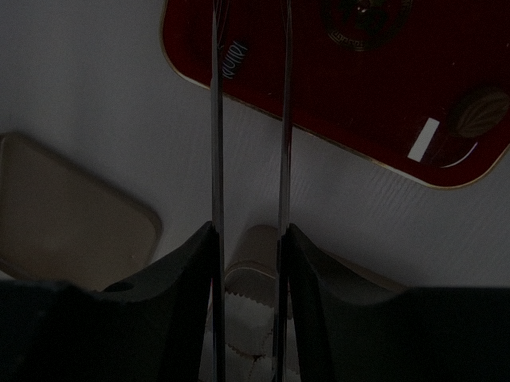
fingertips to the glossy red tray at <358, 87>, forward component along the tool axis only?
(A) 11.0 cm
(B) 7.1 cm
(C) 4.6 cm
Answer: A
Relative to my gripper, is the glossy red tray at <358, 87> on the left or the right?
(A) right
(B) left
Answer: A
